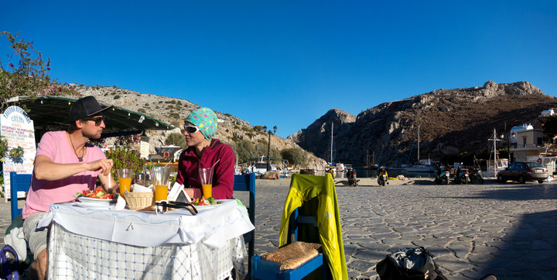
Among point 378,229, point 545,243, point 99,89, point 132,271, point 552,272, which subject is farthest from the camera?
point 99,89

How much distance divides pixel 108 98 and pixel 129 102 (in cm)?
364

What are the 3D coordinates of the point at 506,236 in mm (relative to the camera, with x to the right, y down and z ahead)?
(3558, 1498, 5344)

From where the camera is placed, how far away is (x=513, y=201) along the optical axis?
10.6m

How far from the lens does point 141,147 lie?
15.7 m

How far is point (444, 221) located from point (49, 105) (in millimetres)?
11961

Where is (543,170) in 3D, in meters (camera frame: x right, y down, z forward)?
(16.46, 1.87, 21.25)

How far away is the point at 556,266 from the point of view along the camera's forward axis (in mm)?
3732

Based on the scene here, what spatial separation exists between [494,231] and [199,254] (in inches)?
225

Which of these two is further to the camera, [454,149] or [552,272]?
[454,149]

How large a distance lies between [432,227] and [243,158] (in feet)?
134

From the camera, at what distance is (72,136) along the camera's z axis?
8.82ft

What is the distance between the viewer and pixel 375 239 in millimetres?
5191

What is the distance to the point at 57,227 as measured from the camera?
2051 millimetres

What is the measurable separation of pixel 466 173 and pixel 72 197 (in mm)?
23237

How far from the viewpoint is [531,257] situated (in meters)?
4.14

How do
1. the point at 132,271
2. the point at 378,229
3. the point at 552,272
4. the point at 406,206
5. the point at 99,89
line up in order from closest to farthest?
the point at 132,271 → the point at 552,272 → the point at 378,229 → the point at 406,206 → the point at 99,89

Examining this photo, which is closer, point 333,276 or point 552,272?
point 333,276

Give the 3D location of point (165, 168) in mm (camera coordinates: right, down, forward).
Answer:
(-649, 165, 1973)

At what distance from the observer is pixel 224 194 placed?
2.68m

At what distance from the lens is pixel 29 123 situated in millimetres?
9555

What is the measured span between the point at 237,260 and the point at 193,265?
0.73m

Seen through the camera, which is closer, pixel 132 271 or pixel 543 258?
pixel 132 271
